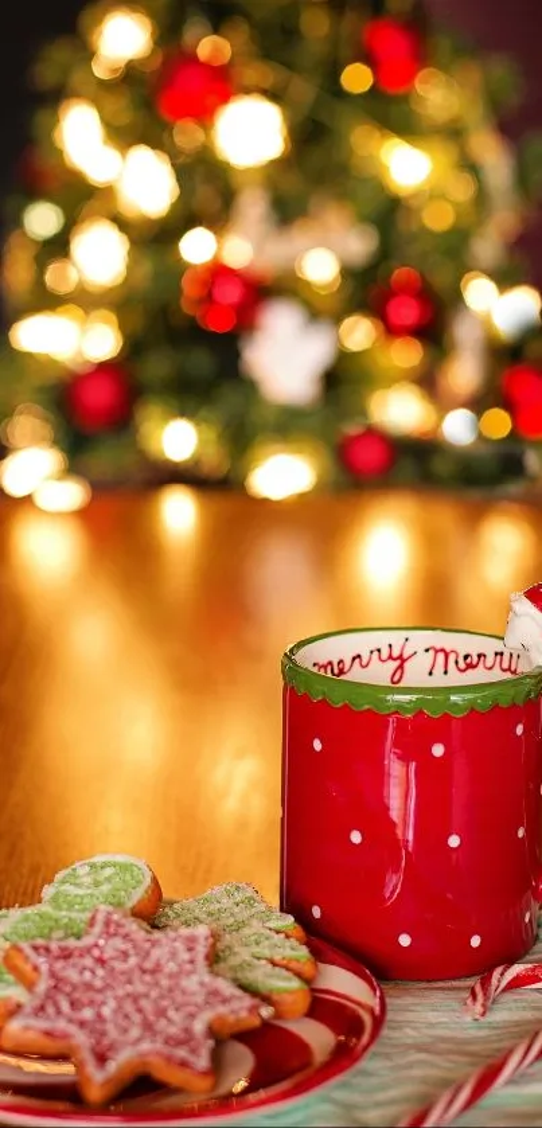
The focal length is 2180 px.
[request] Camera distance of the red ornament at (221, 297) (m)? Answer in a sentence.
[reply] The red ornament at (221, 297) sits about 1.85 metres away.
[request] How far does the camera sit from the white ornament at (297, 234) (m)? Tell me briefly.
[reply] Around 1.87 metres.
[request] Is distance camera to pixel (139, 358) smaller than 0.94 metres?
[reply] no
